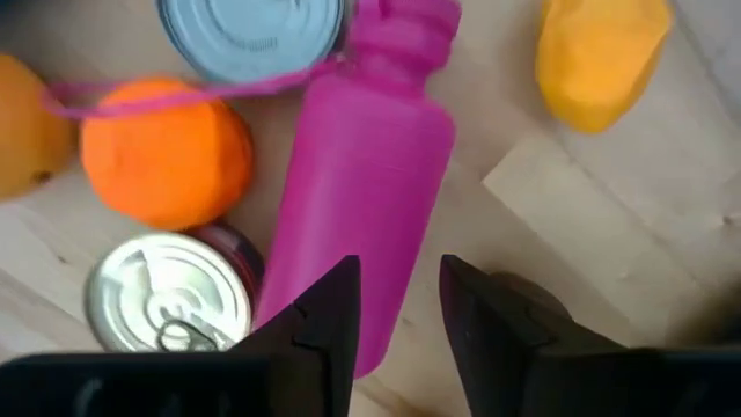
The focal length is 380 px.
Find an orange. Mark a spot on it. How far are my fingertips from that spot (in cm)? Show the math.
Where the fingertips would meet: at (404, 270), depth ≈ 10.9 cm
Orange: at (168, 151), depth ≈ 16.2 cm
Forward = object depth - fingertip depth = 16.2 - 10.9 = 5.3 cm
Right of the fingertips ≈ -9.7 cm
Down from the fingertips ≈ -4.2 cm
Total distance = √(forward² + right² + down²) = √(5.3² + (-9.7)² + (-4.2)²) = 11.8 cm
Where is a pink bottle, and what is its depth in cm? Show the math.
Location: (371, 162)
Edges: (290, 159), (436, 197)
Size in the image = √((436 - 290)² + (197 - 159)²) = 151 px
Actual size ≈ 6.6 cm
Depth = focal length × actual size / size in the image = 380 × 6.6 / 151 = 16.6 cm
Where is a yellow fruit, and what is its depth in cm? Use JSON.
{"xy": [602, 52], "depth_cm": 16.3}
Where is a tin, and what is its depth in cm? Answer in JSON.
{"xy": [168, 294], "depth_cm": 19.4}
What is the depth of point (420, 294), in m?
0.24
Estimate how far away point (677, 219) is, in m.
0.23
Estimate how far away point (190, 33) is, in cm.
17.4
